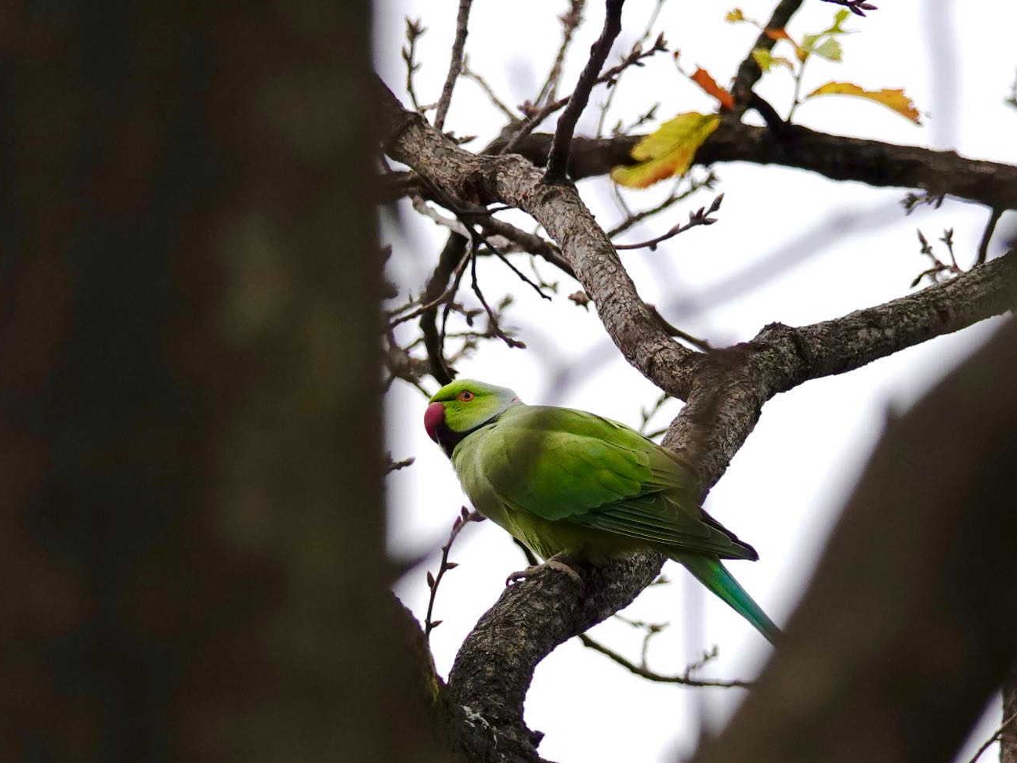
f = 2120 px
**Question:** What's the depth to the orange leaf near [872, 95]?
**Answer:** Approx. 127.2 cm.

